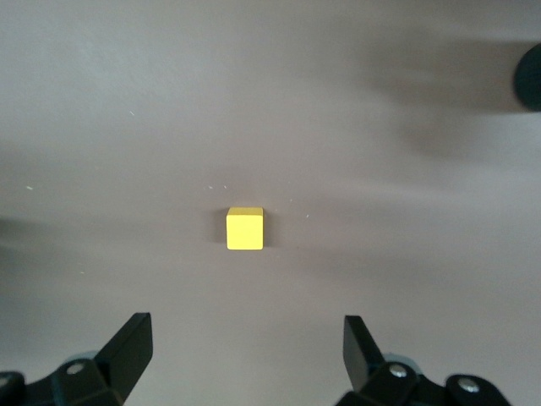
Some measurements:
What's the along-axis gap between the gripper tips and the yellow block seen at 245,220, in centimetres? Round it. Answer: 28 centimetres
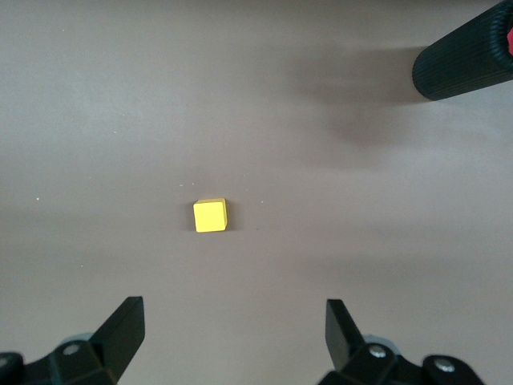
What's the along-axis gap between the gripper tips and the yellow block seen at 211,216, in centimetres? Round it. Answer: 36 centimetres
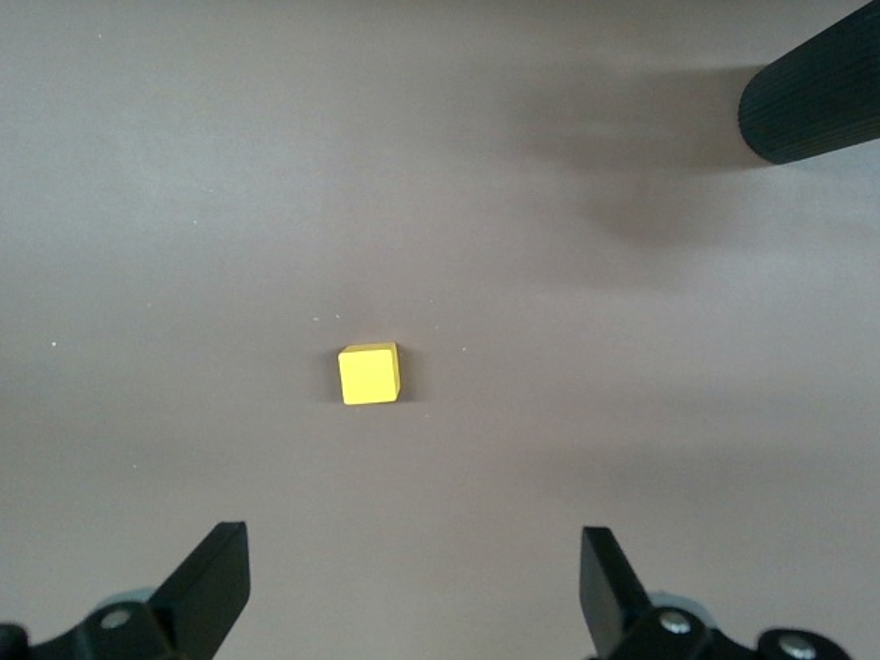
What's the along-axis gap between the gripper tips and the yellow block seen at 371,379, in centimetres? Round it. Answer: 36 centimetres
